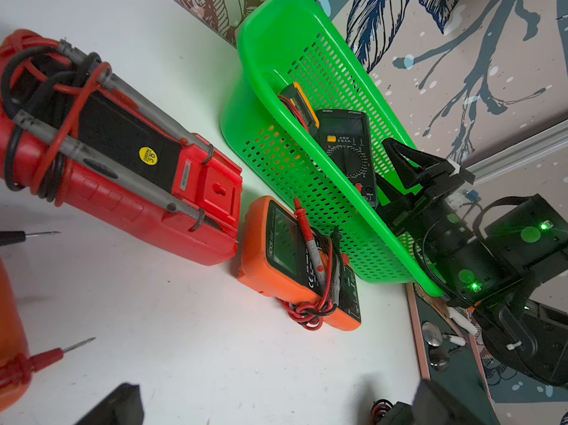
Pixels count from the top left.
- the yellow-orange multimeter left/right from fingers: 0.2 cm to the left
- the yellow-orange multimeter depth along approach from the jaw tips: 13.7 cm
